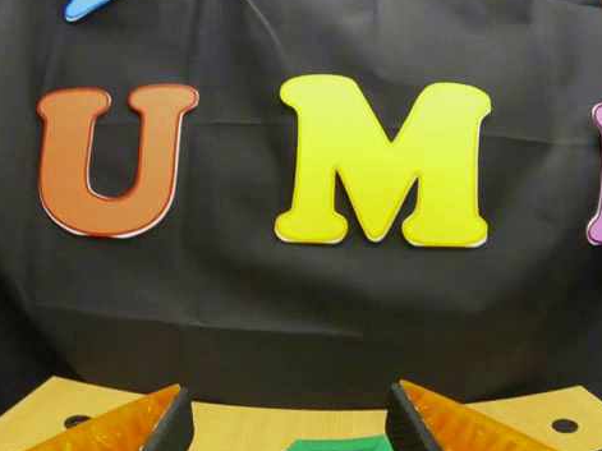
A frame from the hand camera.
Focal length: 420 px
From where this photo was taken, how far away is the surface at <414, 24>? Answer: 60.5 cm
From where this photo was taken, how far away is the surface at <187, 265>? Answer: 62.3 cm
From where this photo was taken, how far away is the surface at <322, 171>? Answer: 61.1 cm
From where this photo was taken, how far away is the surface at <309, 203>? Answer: 61.4 cm
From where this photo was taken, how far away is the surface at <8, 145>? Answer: 58.3 cm
